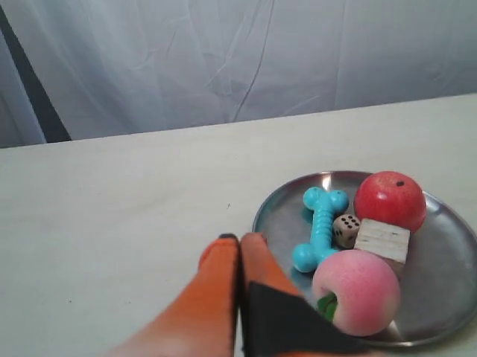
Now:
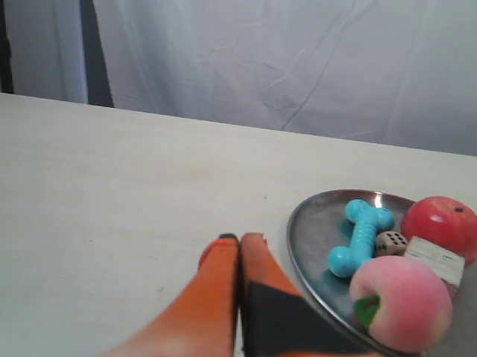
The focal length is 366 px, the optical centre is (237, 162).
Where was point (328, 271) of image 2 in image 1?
[294, 268]
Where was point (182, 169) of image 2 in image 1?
[145, 194]
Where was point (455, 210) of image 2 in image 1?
[397, 184]
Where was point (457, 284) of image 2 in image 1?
[403, 260]
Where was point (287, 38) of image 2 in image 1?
[219, 25]
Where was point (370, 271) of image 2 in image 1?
[325, 273]
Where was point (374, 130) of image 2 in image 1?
[326, 93]
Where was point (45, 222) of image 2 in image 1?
[25, 291]
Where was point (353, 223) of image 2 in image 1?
[312, 211]
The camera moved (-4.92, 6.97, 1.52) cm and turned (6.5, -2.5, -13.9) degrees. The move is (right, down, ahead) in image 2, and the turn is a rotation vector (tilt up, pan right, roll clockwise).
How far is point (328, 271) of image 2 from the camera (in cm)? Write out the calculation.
Same point in image 1: (294, 268)
Lens distortion: small
With the camera's turn undone = (294, 268) rotated by (-6.5, 2.5, 13.9) degrees = (279, 329)
Shift in y = 329 − 271 = 58 px
Pixels from centre = 329 − 162 = 167 px
Depth = (focal length × move down − pixels from centre × move ahead) / shift = (366 × 6.97 − 167 × 1.52) / 58 = (2551.02 − 253.84) / 58 = 2297.18 / 58 = 39.6 cm
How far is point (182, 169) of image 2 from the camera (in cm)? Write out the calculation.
Same point in image 1: (145, 194)
Lens distortion: small
With the camera's turn undone = (145, 194) rotated by (-6.5, 2.5, 13.9) degrees = (151, 214)
Shift in y = 214 − 169 = 45 px
Pixels from centre = 214 − 162 = 52 px
Depth = (focal length × move down − pixels from centre × move ahead) / shift = (366 × 6.97 − 52 × 1.52) / 45 = (2551.02 − 79.04) / 45 = 2471.98 / 45 = 54.9 cm
